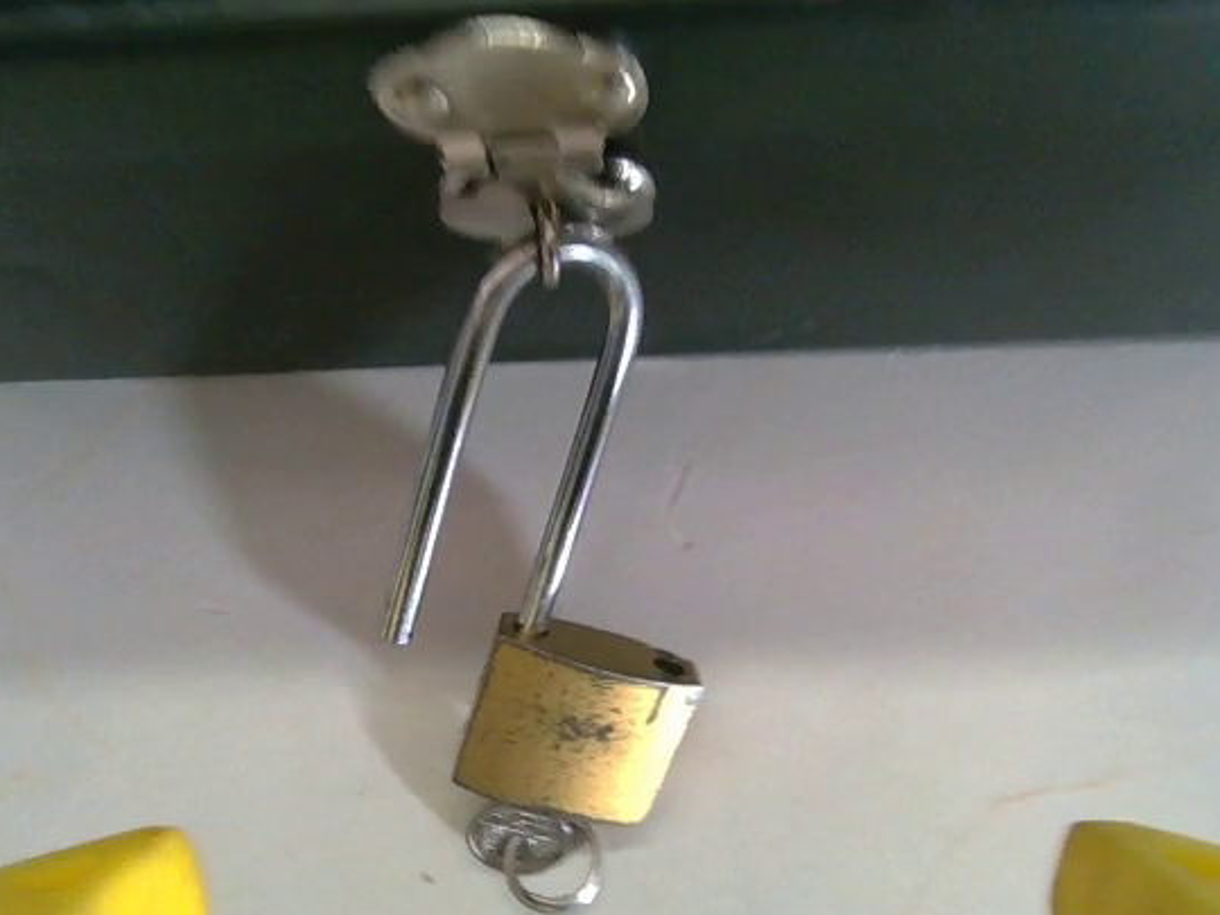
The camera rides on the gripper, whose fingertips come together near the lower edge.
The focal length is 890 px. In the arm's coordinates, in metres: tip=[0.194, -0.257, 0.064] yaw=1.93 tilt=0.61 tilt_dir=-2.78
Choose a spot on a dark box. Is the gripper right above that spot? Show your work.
Dark box: pixel (904, 204)
Where the gripper would land: (626, 819)
Error right in the image ~ 0.033 m
Error up in the image ~ 0.073 m
Image right, in the arm's axes = (cos(yaw), sin(yaw)) = (cos(1.93), sin(1.93)) = (-0.352, 0.936)
Image up, in the arm's axes = (-sin(yaw), cos(yaw)) = (-0.936, -0.352)
Move = error right * image right + error up * image up = 0.033 * (-0.352, 0.936) + 0.073 * (-0.936, -0.352) = (-0.080, 0.005) m
Goal = tip + move = (0.194, -0.257) + (-0.080, 0.005) = (0.114, -0.252) m
Distance to move = sqrt((-0.080)**2 + 0.005**2) = 0.080 m
Lined up (within 0.02 m)? 0.080 >= 0.02, so no
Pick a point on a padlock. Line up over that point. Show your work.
Padlock: pixel (577, 728)
Where the gripper would land: (626, 819)
Error right in the image ~ -0.007 m
Error up in the image ~ 0.013 m
Image right, in the arm's axes = (cos(yaw), sin(yaw)) = (cos(1.93), sin(1.93)) = (-0.352, 0.936)
Image up, in the arm's axes = (-sin(yaw), cos(yaw)) = (-0.936, -0.352)
Move = error right * image right + error up * image up = -0.007 * (-0.352, 0.936) + 0.013 * (-0.936, -0.352) = (-0.010, -0.011) m
Goal = tip + move = (0.194, -0.257) + (-0.010, -0.011) = (0.184, -0.268) m
Distance to move = sqrt((-0.010)**2 + (-0.011)**2) = 0.015 m
Already lined up (within 0.02 m)? 0.015 < 0.02, so yes
